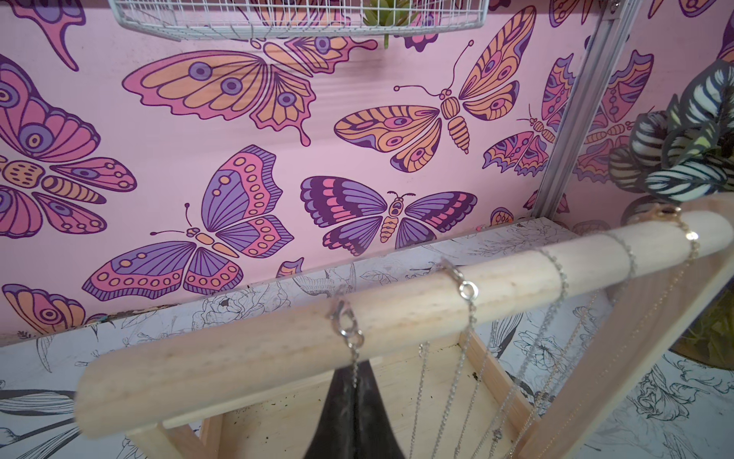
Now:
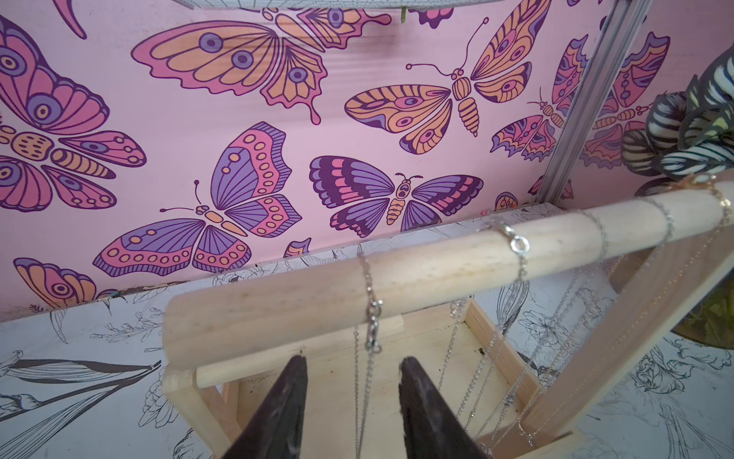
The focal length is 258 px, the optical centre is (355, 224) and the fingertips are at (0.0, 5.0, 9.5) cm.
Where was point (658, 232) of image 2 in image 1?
[620, 269]
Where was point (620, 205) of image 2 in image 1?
[581, 240]
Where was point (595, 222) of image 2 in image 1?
[551, 261]
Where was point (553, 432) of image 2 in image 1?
out of view
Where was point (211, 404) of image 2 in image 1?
[181, 445]
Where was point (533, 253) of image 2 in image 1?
[483, 299]
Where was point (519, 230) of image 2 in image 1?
[469, 274]
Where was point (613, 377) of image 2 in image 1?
[603, 410]
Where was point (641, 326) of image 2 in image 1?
[624, 359]
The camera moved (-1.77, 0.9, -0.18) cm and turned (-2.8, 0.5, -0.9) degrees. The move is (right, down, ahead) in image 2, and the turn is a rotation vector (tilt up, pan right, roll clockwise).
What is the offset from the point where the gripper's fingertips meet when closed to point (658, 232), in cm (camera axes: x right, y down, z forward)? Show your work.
Same point in image 1: (620, 269)
Lens distortion: small
Corrected for the turn = (620, 269) rotated by (2.8, -0.5, 0.9) degrees = (613, 260)
Shift in x = 613 − 658 = -45 px
Pixels from centre = 613 − 355 = 258 px
Depth = (focal length × move right − pixels from centre × move ahead) / shift = (258 × (-1.77) − 258 × (-0.18)) / (-45) = (-456.66 − (-46.44)) / (-45) = -410.22 / (-45) = 9.1 cm
Right of the camera = (x − centre x) × depth / focal length = (658 − 355) × 9.1 / 258 = 10.7 cm
Down from the camera = (y − centre y) × depth / focal length = (232 − 224) × 9.1 / 258 = 0.3 cm
From the fingertips = (right, down, depth) − fingertips = (10.7, 0.3, 9.1) − (0.0, 5.0, 9.5) = (10.7, -4.7, -0.4) cm
Between the fingers? no
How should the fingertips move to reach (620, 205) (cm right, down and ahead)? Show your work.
Same point in image 1: (581, 240)
Lens distortion: small
Corrected for the turn = (581, 240) rotated by (2.8, -0.5, 0.9) degrees = (576, 231)
Shift in x = 576 − 620 = -44 px
Pixels from centre = 576 − 355 = 221 px
Depth = (focal length × move right − pixels from centre × move ahead) / shift = (258 × (-1.77) − 221 × (-0.18)) / (-44) = (-456.66 − (-39.78)) / (-44) = -416.88 / (-44) = 9.5 cm
Right of the camera = (x − centre x) × depth / focal length = (620 − 355) × 9.5 / 258 = 9.8 cm
Down from the camera = (y − centre y) × depth / focal length = (205 − 224) × 9.5 / 258 = -0.7 cm
From the fingertips = (right, down, depth) − fingertips = (9.8, -0.7, 9.5) − (0.0, 5.0, 9.5) = (9.8, -5.7, 0.0) cm
Between the fingers? no
